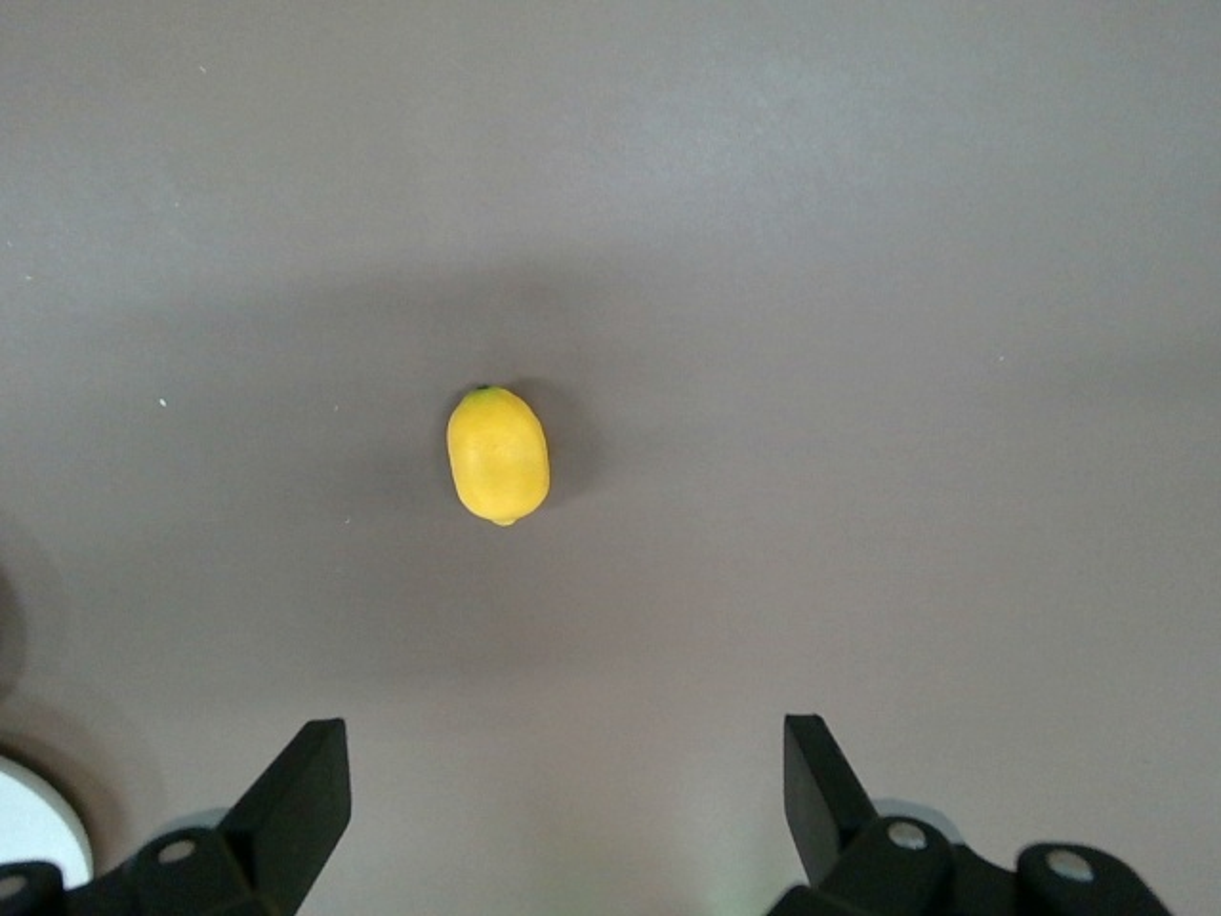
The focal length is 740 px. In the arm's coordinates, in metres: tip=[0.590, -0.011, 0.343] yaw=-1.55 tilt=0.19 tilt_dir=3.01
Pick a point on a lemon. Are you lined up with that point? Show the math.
Lemon: at (493, 437)
Spot straight below the gripper: (608, 393)
Offset right in the image ≈ -0.067 m
Offset up in the image ≈ -0.015 m
Image right, in the arm's axes = (cos(yaw), sin(yaw)) = (cos(-1.55), sin(-1.55)) = (0.021, -1.000)
Image up, in the arm's axes = (-sin(yaw), cos(yaw)) = (1.000, 0.021)
Move = offset right × image right + offset up × image up = -0.067 × (0.021, -1.000) + (-0.015) × (1.000, 0.021) = (-0.016, 0.067) m
Target = tip + move = (0.590, -0.011) + (-0.016, 0.067) = (0.574, 0.056) m
Distance to move = √((-0.016)² + 0.067²) = 0.069 m
Lined up (within 0.02 m)? 0.069 ≥ 0.02, so no
